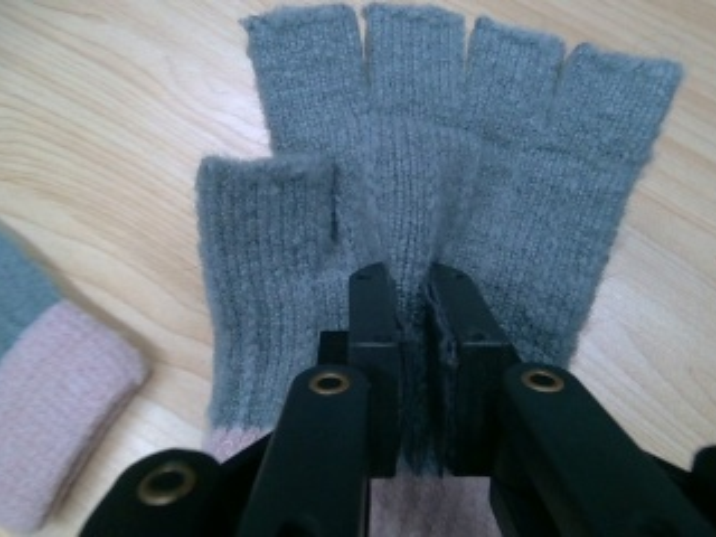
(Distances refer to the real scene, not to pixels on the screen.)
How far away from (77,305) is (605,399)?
23.5cm

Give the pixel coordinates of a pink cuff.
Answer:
(432, 506)

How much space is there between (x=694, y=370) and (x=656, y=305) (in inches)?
1.28

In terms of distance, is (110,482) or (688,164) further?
(688,164)

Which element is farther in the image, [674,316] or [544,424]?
[674,316]

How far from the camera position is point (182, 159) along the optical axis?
242mm

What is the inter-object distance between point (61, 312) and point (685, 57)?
334mm

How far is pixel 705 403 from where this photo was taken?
0.697 ft

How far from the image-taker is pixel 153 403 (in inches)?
8.33

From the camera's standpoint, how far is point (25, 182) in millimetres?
239

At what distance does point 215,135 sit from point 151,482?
0.216 m

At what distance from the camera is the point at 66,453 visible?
190mm

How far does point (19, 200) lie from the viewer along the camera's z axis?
0.236m

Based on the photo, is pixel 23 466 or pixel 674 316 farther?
pixel 674 316

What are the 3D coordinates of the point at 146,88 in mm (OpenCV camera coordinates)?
(-110, -94, 253)

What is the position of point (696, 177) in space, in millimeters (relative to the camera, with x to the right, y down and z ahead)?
(170, -45, 240)

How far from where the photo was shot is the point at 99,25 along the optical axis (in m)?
0.264

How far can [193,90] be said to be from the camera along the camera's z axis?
252mm
